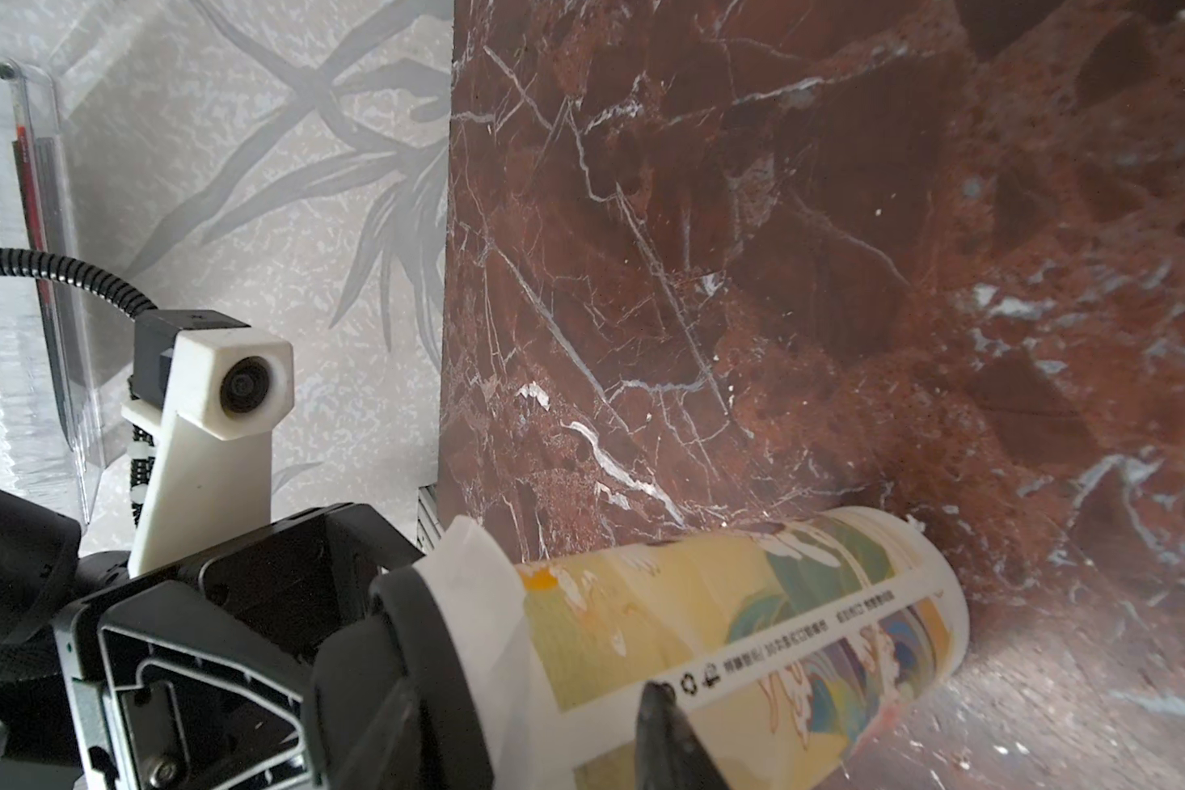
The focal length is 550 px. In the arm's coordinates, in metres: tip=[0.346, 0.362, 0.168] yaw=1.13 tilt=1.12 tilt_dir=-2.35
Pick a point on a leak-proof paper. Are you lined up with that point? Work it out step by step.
Leak-proof paper: at (480, 576)
Going straight down, the gripper lands at: (993, 531)
Error right in the picture: about -0.023 m
Error up in the picture: about 0.011 m, ignoring height (the point only appears below the landing spot because of the viewpoint)
Picture right, in the arm's axes = (cos(yaw), sin(yaw)) = (cos(1.13), sin(1.13)) = (0.427, 0.904)
Picture up, in the arm's axes = (-sin(yaw), cos(yaw)) = (-0.904, 0.427)
Move = error right * picture right + error up * picture up = -0.023 * (0.427, 0.904) + 0.011 * (-0.904, 0.427) = (-0.020, -0.016) m
New position = tip + move = (0.346, 0.362) + (-0.020, -0.016) = (0.326, 0.346) m
Length of the move = sqrt((-0.020)^2 + (-0.016)^2) = 0.026 m
Lined up (within 0.02 m)? 0.026 >= 0.02, so no
